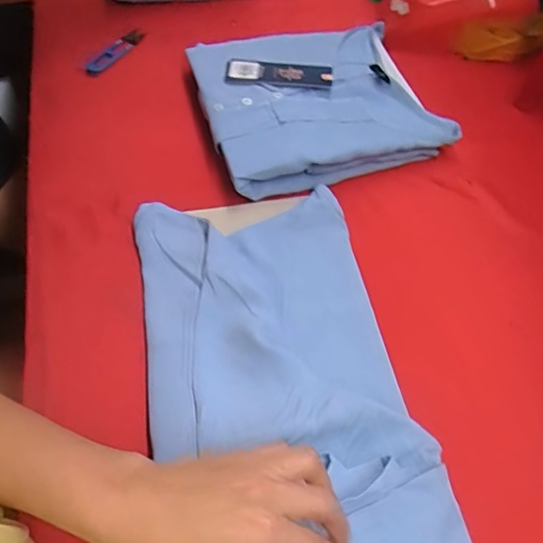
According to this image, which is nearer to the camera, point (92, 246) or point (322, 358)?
point (322, 358)

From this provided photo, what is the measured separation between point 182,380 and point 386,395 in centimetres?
17.1

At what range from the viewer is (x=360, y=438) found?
0.386 meters

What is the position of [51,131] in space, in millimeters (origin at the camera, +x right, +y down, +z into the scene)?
(-238, -152, 532)

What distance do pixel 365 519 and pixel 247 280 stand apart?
219mm

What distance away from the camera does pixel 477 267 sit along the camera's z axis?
1.749 ft

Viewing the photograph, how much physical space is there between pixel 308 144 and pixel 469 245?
20.7 cm

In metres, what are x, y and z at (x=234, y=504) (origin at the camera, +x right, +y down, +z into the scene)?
(-0.020, 0.126, 0.266)

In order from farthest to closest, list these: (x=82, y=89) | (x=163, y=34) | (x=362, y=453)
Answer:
(x=163, y=34) > (x=82, y=89) > (x=362, y=453)

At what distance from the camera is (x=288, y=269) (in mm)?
471

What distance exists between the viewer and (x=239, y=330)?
16.68 inches

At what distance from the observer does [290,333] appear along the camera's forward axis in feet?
1.415

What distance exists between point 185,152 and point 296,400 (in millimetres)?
291

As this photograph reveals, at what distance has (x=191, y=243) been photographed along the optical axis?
0.476 meters

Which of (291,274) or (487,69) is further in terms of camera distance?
(487,69)

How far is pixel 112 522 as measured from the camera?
10.38 inches

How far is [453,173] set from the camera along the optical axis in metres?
0.551

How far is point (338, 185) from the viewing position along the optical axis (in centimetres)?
54.0

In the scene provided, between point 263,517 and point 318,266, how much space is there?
25.8 centimetres

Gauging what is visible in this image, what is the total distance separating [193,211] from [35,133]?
0.194 metres

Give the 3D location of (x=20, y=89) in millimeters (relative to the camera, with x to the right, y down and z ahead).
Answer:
(-451, -327, 881)

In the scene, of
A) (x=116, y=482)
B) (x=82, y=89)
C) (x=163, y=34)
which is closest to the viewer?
(x=116, y=482)

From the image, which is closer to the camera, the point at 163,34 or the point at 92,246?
the point at 92,246
